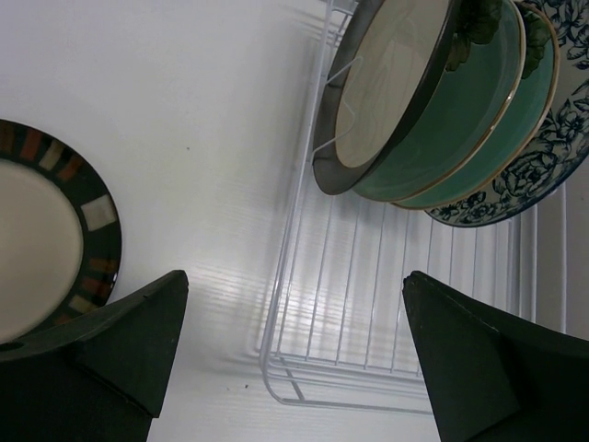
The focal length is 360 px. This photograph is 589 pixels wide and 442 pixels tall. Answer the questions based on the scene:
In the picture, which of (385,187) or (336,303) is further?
(336,303)

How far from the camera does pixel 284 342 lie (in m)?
0.357

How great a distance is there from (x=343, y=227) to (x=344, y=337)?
0.380 feet

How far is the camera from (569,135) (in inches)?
10.72

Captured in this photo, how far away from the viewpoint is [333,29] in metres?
0.451

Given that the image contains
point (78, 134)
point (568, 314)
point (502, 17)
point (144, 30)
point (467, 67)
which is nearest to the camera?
point (502, 17)

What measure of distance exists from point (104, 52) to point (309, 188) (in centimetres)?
25.2

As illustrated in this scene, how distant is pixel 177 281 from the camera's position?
136mm

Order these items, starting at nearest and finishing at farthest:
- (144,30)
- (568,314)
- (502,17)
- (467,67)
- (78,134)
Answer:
(502,17) → (467,67) → (78,134) → (144,30) → (568,314)

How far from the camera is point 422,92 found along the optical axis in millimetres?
218

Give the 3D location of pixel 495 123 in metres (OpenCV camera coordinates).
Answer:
(0.133, -0.070, 0.246)

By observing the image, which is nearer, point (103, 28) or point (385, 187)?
point (385, 187)

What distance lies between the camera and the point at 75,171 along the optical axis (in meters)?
0.316

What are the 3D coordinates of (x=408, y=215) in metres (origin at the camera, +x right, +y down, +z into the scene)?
(0.125, -0.011, 0.423)

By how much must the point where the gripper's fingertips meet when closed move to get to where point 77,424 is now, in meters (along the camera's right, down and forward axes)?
(-0.044, 0.020, -0.074)

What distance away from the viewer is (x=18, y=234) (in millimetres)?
305

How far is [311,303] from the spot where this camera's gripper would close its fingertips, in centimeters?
23.1

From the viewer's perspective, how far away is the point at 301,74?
425 millimetres

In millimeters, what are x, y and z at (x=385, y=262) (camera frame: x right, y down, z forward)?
(93, 42, 404)

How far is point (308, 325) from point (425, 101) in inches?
9.36

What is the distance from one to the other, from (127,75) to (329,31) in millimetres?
243

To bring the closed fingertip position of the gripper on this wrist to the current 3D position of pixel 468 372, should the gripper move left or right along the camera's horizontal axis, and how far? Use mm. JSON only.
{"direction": "right", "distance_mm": 47}

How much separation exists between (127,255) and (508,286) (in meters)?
0.434

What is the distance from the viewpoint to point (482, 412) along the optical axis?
3.42 inches

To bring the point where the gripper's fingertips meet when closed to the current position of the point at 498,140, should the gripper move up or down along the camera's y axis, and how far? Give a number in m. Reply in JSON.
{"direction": "up", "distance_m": 0.084}

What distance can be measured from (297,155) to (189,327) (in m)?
0.210

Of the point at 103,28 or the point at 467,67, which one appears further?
the point at 103,28
